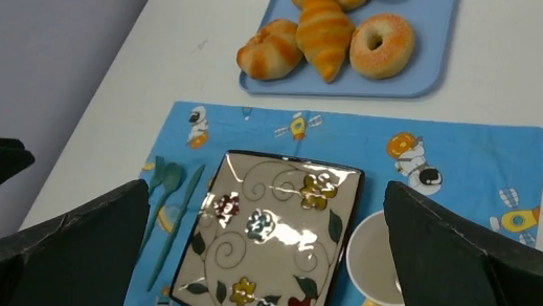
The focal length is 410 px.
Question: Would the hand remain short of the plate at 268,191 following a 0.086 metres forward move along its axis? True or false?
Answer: True.

